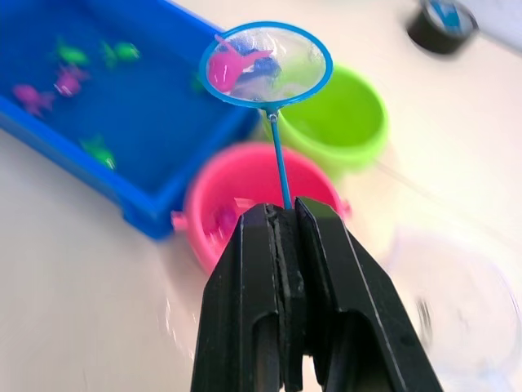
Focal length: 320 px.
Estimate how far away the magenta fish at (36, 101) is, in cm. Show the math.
True span ≈ 3.7 cm
Endpoints: (14, 94), (51, 106)
Span in the image = √((51 - 14)² + (106 - 94)²) = 39 px
Distance from the camera = focal length × true span / span in the image = 320 × 3.7 / 39 = 30.4 cm
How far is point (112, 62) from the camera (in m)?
0.36
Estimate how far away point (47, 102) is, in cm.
32.1
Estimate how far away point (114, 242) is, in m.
0.29
